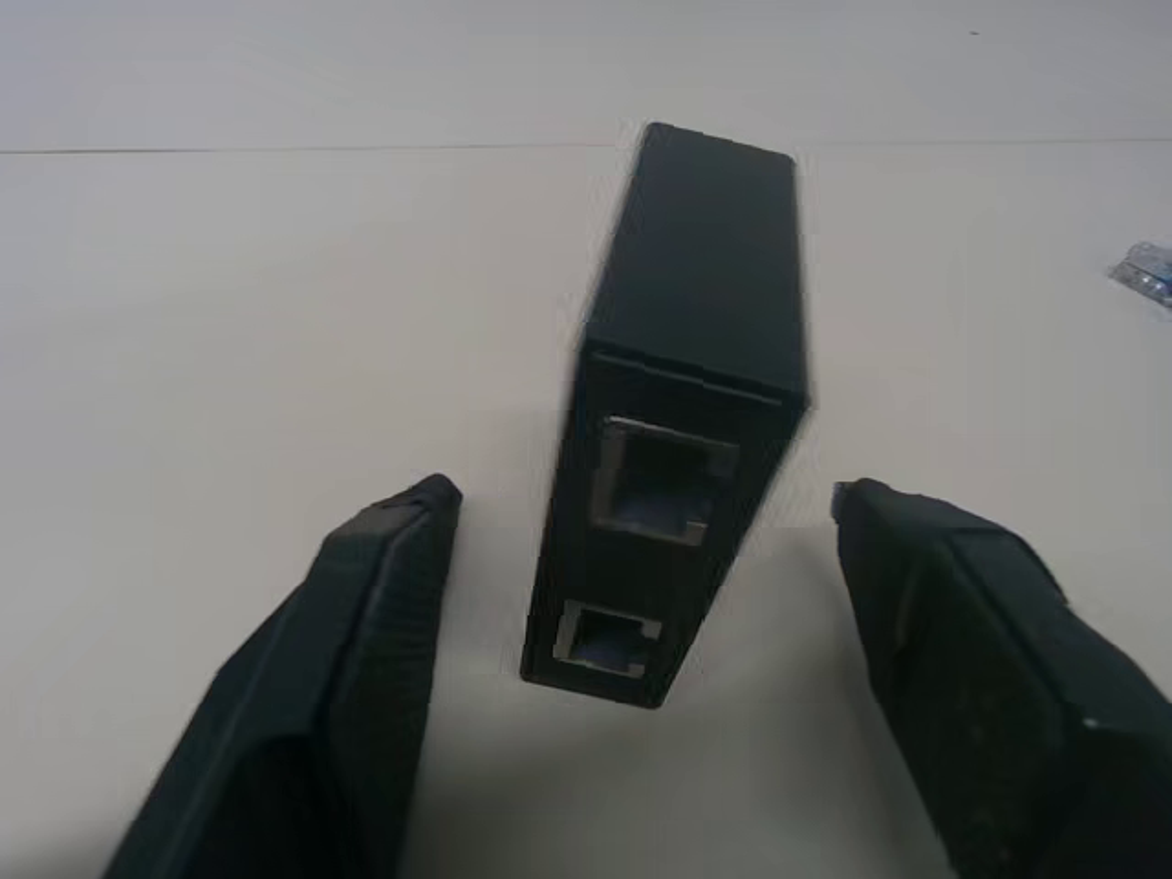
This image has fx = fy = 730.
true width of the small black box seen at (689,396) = 2cm
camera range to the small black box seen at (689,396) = 6cm
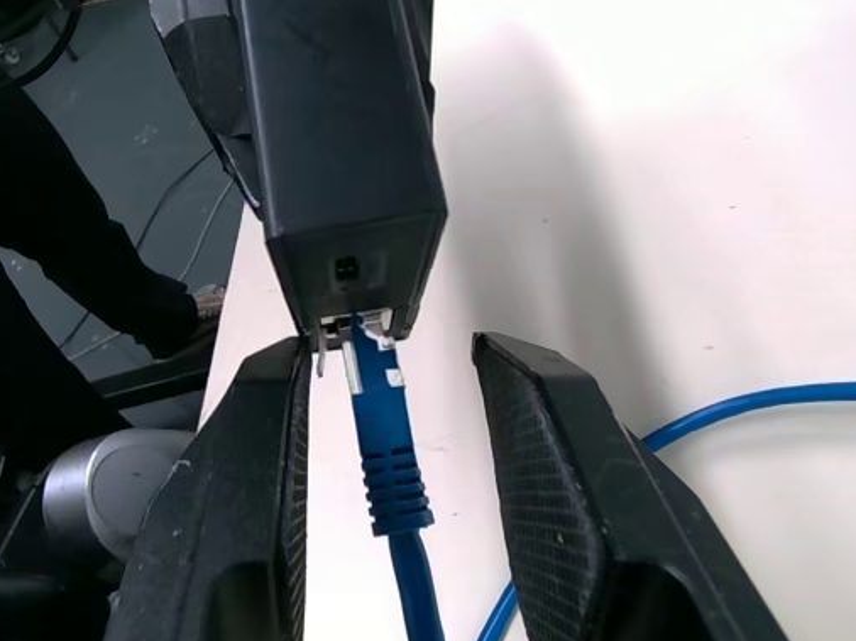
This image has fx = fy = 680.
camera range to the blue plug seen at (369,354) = 11cm
